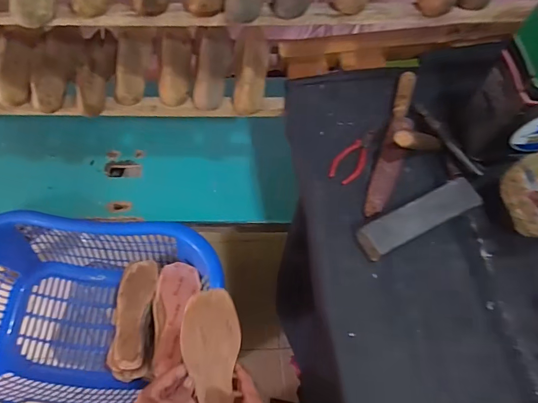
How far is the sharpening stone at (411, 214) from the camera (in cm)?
60.3
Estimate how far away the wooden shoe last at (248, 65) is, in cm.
77.2
